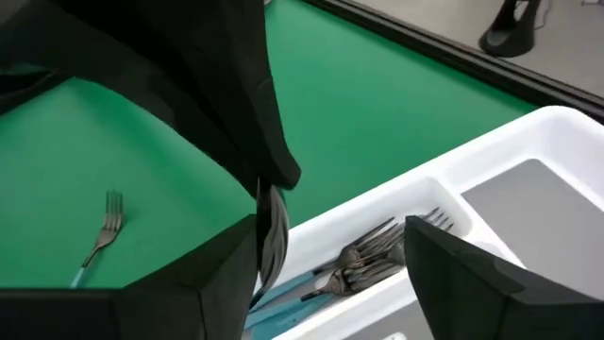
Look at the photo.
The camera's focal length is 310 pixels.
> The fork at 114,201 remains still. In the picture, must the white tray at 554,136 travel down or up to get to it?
Down
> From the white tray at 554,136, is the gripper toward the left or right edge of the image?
Left
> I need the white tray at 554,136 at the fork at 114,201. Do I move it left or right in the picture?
Left
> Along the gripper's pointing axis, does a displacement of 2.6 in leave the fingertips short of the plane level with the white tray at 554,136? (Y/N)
Y
